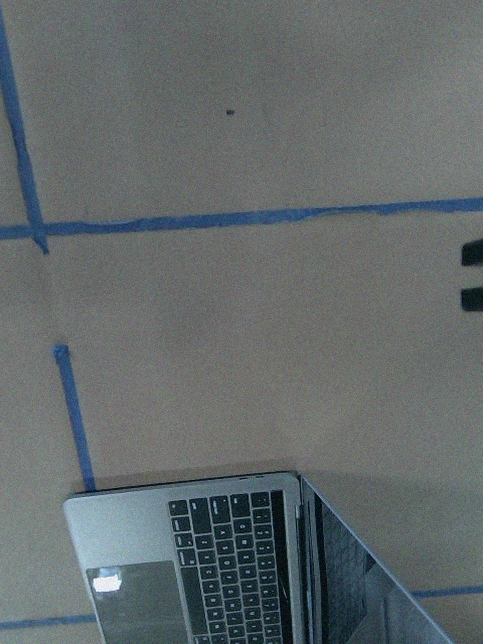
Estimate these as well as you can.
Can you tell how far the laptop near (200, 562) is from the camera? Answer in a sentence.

I'd say 44.5cm.

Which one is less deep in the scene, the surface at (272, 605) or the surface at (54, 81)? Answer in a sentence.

It looks like the surface at (54, 81) is nearer.

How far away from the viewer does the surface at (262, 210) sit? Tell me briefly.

34.2cm from the camera.

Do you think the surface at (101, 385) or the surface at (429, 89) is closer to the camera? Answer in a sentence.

It looks like the surface at (429, 89) is nearer.

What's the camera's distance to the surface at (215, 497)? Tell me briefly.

About 41.8cm.

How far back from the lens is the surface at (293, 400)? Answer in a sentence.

It's about 39.8cm away.

